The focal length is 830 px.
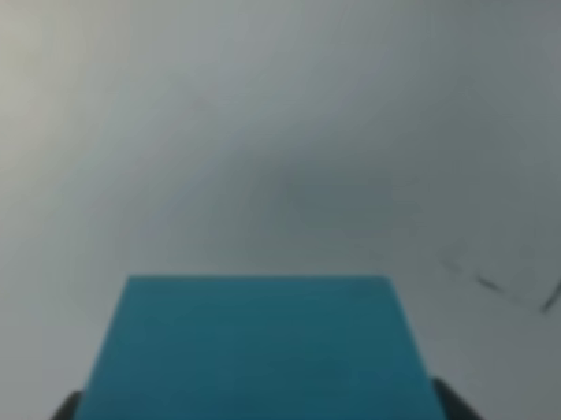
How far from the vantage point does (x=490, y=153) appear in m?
0.22

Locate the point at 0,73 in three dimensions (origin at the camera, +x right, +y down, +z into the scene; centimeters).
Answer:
(-6.9, -3.4, 20.3)

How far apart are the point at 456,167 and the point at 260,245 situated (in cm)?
5.5

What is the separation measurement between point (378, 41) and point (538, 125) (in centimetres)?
4.8

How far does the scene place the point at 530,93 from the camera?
0.22m

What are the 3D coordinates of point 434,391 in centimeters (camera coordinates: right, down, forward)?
(2.0, 2.4, 11.1)

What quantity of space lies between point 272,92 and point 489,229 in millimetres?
69

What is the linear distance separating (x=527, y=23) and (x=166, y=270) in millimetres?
111

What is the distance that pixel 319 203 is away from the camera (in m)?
0.22

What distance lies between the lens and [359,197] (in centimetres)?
22.2

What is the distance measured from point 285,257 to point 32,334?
71 millimetres

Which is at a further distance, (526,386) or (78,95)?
(526,386)

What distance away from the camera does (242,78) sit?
21.0 centimetres

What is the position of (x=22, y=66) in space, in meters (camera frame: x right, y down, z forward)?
(-0.064, -0.036, 0.203)

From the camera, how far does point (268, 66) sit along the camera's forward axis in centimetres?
21.0

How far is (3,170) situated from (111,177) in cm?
2.7

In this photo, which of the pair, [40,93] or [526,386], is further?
[526,386]

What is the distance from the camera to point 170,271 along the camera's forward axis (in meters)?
0.22

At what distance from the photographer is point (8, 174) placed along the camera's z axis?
20.9cm

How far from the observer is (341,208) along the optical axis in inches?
8.75
